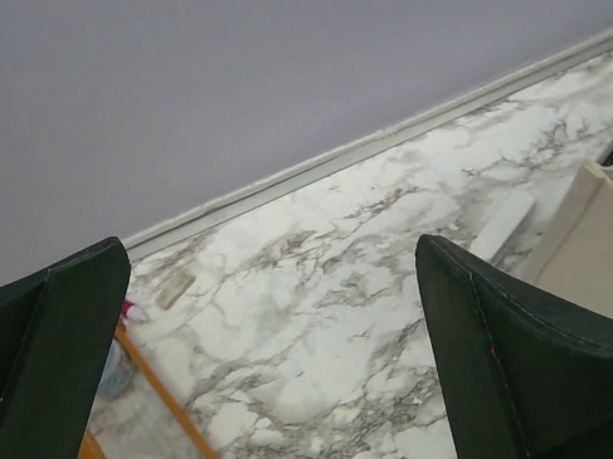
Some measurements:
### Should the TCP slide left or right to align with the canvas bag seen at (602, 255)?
right

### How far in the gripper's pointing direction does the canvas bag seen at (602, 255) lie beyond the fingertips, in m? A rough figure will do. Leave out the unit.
0.08

